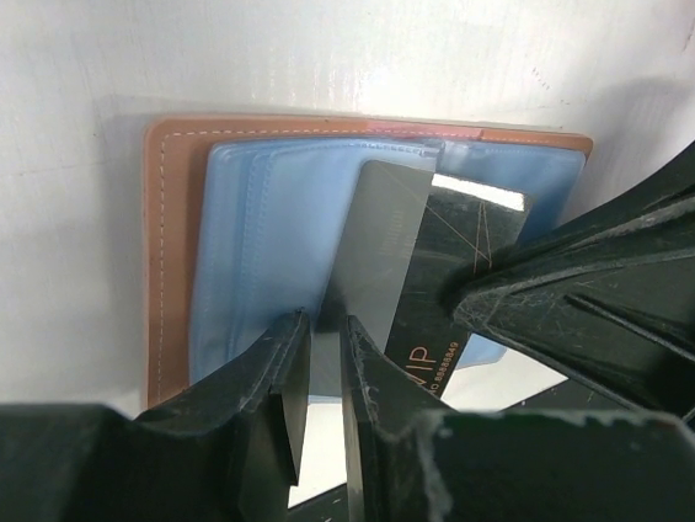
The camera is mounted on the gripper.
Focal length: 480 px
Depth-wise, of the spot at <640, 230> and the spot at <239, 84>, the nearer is the spot at <239, 84>.
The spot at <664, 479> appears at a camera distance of 3.3 cm.
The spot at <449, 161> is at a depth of 15.0 cm.
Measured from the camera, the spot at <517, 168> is 16.4 cm away.
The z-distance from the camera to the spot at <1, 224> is 10.3 cm.
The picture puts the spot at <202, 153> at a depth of 11.2 cm.
